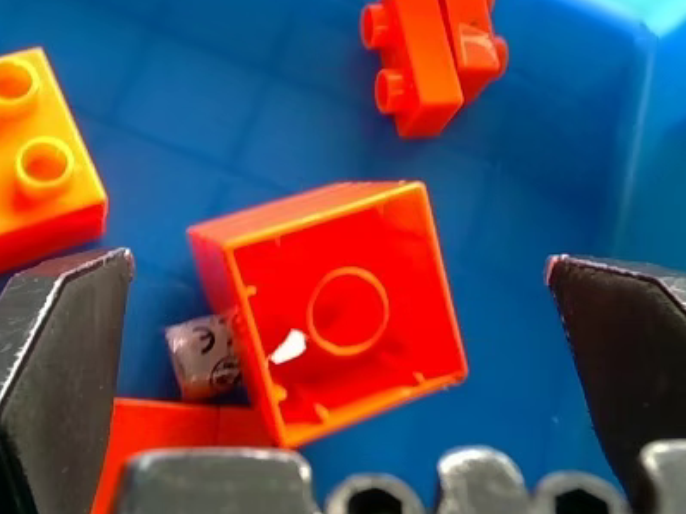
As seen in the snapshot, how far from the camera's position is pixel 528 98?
17.1 cm

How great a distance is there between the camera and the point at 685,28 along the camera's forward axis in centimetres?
17.7

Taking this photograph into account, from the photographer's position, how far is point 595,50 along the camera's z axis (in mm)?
181

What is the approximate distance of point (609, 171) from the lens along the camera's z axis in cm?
17.2

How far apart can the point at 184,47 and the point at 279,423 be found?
0.298ft

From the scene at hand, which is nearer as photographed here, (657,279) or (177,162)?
(657,279)

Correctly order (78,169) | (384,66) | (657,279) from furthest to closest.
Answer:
1. (384,66)
2. (78,169)
3. (657,279)

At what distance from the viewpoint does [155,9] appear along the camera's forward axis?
5.94 inches

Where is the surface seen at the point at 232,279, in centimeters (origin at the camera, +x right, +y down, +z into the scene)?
(-1.6, 0.3, 9.8)

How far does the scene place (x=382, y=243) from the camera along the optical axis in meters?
0.115

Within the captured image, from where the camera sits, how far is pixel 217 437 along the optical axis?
0.117 m

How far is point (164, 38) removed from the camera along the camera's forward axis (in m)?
0.149

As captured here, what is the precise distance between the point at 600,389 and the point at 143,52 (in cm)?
11.4

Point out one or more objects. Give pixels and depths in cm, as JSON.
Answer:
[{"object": "battery", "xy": [202, 356], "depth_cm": 12.2}]

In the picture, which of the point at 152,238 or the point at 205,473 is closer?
the point at 205,473

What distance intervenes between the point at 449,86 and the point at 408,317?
0.184 feet

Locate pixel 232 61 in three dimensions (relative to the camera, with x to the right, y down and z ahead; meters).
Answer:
(-0.025, -0.045, 0.152)
